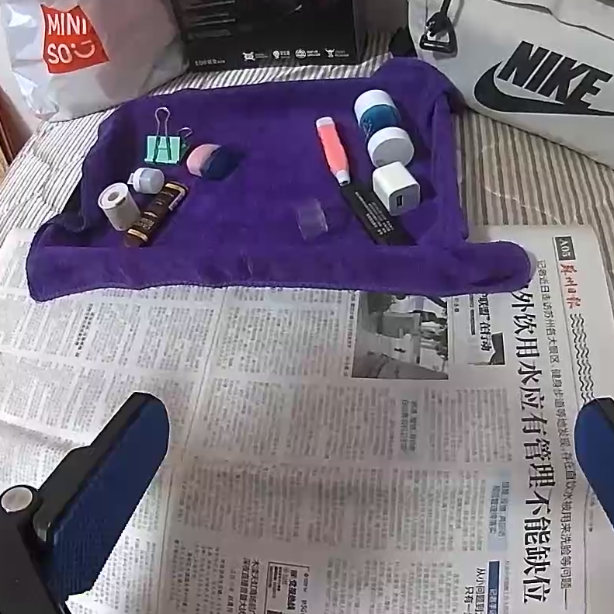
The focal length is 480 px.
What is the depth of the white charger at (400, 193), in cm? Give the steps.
Real span ≈ 3.9 cm
Edge pixels: (381, 166), (411, 209)
Apparent span = √((411 - 381)² + (209 - 166)²) = 52 px
Depth = focal length × real span / apparent span = 480 × 3.9 / 52 = 36.0 cm
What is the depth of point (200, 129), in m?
0.45
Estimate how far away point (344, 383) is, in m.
0.29
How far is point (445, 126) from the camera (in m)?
0.38
